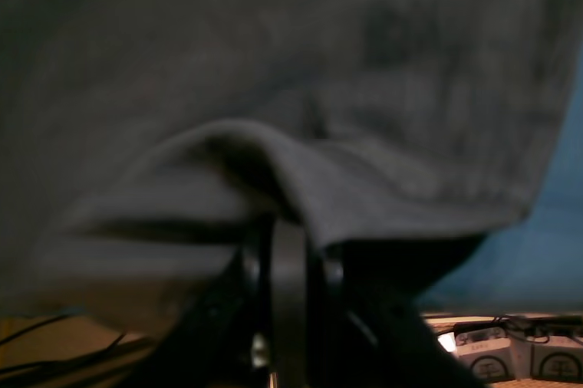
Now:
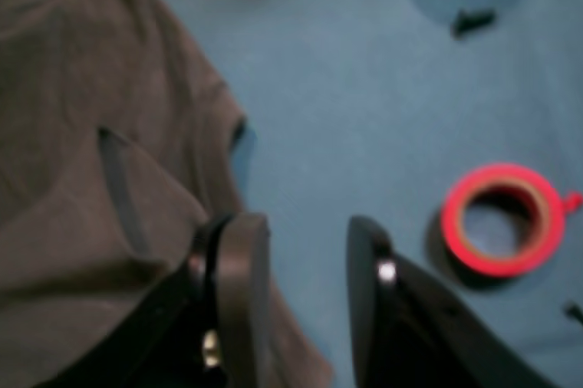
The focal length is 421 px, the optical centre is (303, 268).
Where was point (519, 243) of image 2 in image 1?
out of view
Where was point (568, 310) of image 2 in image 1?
out of view
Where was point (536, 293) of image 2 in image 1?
out of view
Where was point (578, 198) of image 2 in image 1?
out of view
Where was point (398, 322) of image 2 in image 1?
on the gripper
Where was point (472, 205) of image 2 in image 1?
out of view
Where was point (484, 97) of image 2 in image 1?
out of view
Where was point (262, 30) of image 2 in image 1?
out of view
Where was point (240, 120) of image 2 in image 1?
out of view
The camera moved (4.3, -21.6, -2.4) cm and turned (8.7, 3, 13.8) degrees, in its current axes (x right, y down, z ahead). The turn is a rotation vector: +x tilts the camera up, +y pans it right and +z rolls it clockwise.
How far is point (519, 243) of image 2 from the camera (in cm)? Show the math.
Same point in image 1: out of view, so can't triangulate
Depth by eye ≈ 18.5 cm
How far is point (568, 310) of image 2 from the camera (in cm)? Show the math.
Same point in image 1: out of view, so can't triangulate
Depth by eye ≈ 18.0 cm
